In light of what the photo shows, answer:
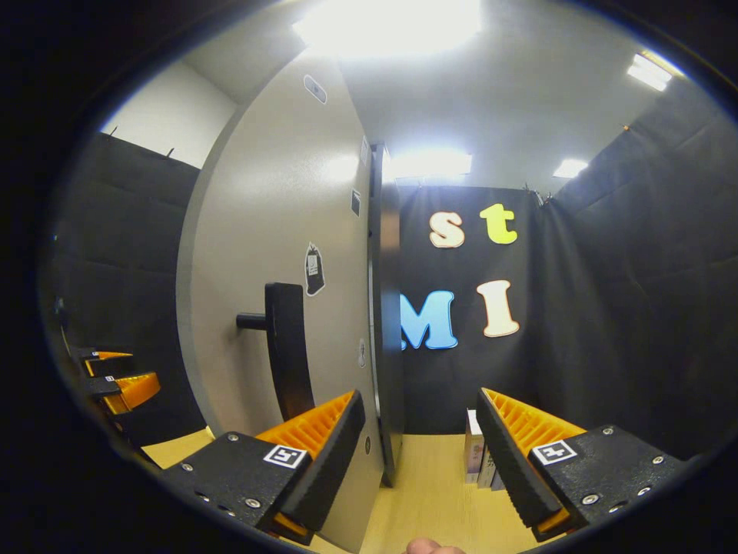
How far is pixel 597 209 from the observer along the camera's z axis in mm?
649

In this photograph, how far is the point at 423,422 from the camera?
849mm

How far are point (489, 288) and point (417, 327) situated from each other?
402 mm

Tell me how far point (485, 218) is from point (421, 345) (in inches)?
33.79

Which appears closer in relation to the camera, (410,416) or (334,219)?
(334,219)

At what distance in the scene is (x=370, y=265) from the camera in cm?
43.1

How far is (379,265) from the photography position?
0.431 metres

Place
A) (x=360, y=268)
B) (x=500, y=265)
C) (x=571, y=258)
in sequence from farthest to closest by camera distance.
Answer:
(x=500, y=265) → (x=571, y=258) → (x=360, y=268)

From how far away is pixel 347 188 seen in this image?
343 mm

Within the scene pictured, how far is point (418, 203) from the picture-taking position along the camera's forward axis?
133.9 centimetres

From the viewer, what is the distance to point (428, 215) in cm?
128.6

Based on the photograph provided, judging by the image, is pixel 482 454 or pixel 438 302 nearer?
pixel 482 454

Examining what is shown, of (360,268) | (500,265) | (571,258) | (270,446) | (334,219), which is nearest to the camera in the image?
(270,446)

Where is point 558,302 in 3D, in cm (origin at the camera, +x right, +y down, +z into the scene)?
(83.8, 12.6, 85.0)

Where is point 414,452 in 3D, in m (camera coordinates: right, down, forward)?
(0.111, 0.640, 0.591)

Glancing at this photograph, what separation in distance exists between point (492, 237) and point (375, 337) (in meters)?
1.042

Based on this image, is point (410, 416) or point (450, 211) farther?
point (450, 211)

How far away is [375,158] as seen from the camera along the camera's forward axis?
1.531 feet

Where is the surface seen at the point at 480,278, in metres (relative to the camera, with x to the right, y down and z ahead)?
(0.524, 0.005, 1.075)

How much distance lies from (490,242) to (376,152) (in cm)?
92.3

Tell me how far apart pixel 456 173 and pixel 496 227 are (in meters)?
0.541

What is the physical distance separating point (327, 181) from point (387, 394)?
0.415 m

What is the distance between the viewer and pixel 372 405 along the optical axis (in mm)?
378
